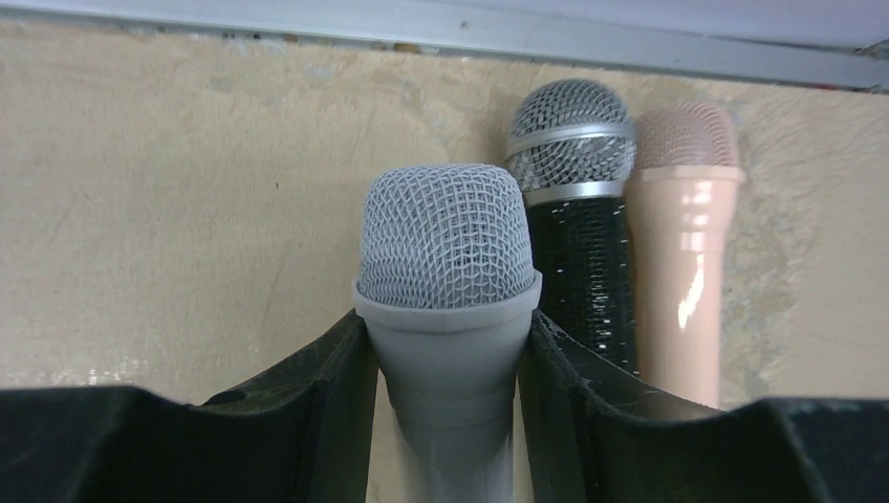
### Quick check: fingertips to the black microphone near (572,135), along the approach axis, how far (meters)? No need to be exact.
0.06 meters

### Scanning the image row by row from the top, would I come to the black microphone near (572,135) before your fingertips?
yes

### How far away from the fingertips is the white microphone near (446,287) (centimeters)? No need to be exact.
5 centimeters

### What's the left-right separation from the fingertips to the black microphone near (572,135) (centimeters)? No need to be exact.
right by 5 centimeters

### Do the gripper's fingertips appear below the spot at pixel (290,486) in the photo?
no

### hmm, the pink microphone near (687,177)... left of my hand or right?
right

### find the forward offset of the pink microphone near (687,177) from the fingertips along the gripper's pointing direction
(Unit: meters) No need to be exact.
0.06 meters

